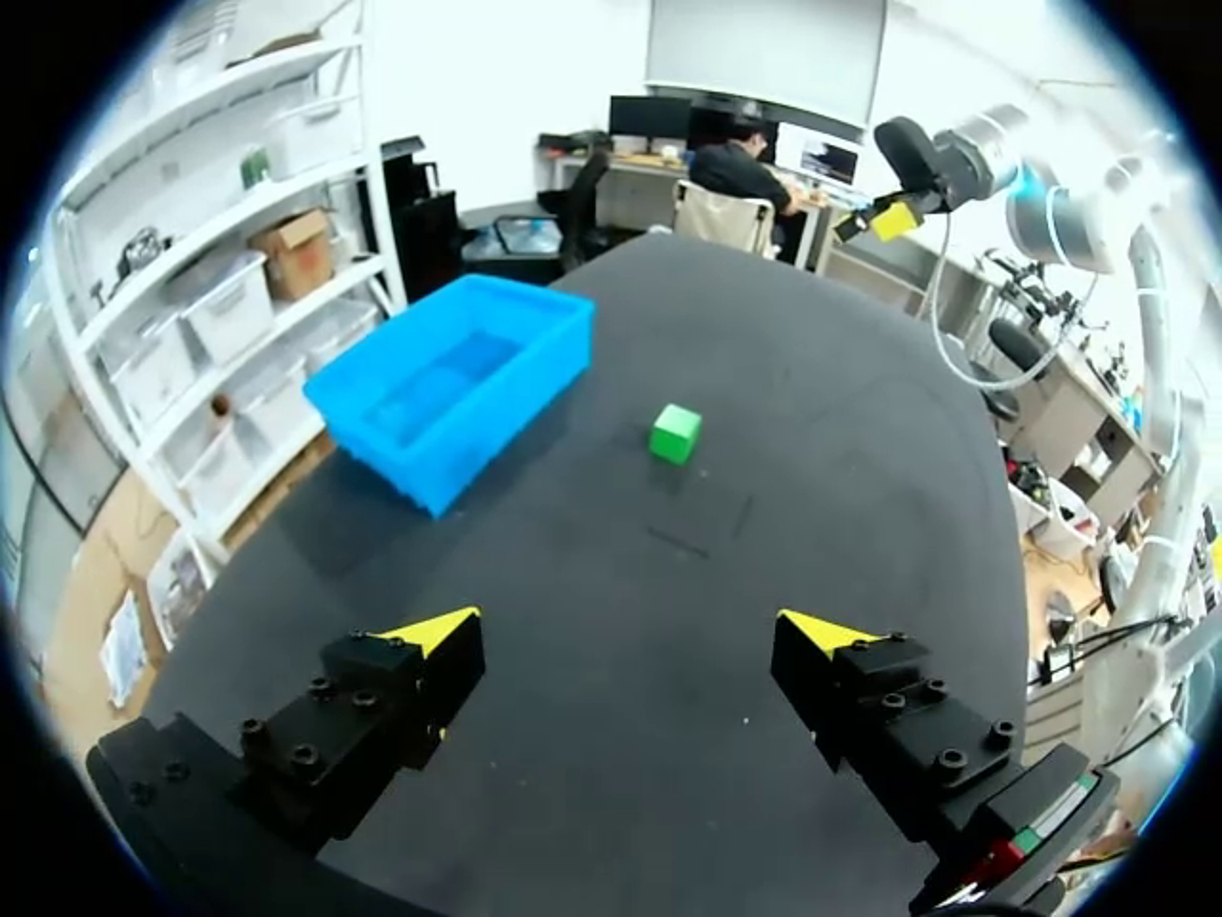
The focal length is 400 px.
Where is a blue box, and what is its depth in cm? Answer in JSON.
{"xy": [434, 392], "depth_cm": 35.5}
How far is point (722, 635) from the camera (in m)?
0.23
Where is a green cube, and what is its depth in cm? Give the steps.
Position in the image: (676, 428)
Endpoints: (664, 459), (684, 410)
Apparent size = √((684 - 664)² + (459 - 410)²) = 53 px
Actual size ≈ 4.2 cm
Distance = focal length · actual size / apparent size = 400 · 4.2 / 53 = 31.7 cm
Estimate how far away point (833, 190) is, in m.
1.92
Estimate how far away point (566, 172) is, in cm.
208.8
